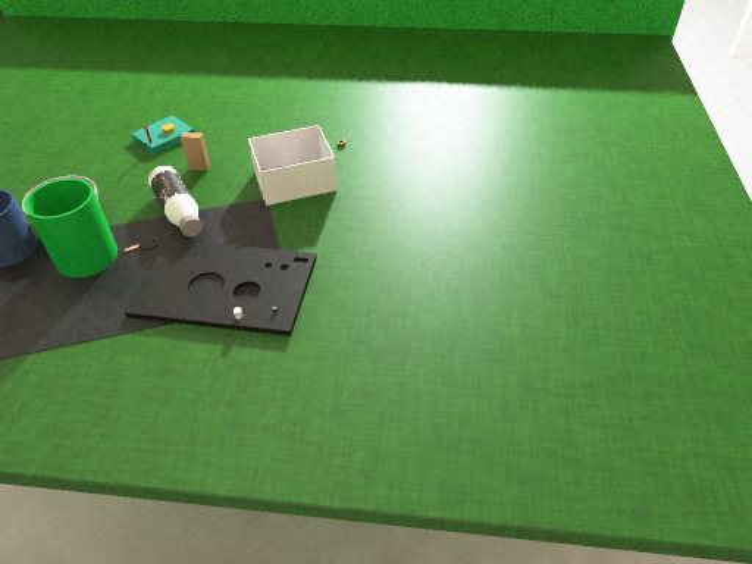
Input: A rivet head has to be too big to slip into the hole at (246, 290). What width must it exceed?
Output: 3.6 centimetres
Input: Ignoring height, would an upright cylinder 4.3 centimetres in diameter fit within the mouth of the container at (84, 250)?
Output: Yes
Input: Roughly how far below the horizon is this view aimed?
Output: 45 deg
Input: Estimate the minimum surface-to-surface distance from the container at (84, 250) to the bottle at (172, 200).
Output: 8.0 centimetres
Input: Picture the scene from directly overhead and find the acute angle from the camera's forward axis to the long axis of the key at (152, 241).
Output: 65 deg
